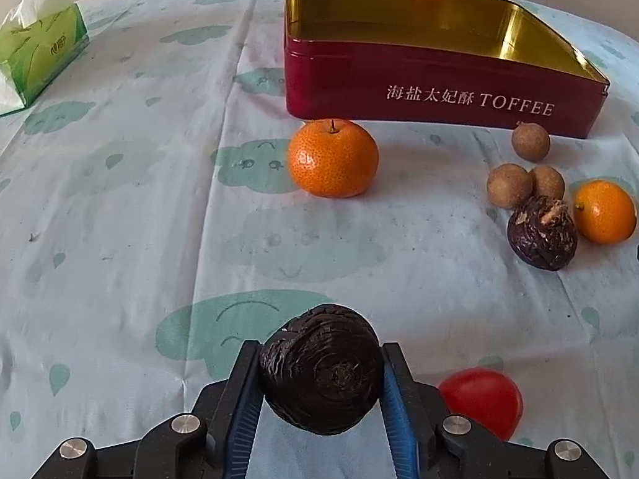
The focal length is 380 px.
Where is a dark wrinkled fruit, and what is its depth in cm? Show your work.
Location: (322, 362)
Endpoints: (267, 402), (379, 343)
Size in the image = √((379 - 267)² + (402 - 343)²) = 127 px
Real size ≈ 3.6 cm
Depth = focal length × real size / size in the image = 380 × 3.6 / 127 = 10.8 cm
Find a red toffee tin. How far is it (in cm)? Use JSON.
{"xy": [374, 49], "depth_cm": 18.5}
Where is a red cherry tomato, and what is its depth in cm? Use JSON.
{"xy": [477, 393], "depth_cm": 10.5}
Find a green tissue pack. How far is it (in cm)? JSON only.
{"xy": [39, 35], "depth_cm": 23.9}
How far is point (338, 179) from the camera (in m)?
0.17
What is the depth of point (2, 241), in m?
0.16
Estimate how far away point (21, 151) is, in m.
0.21
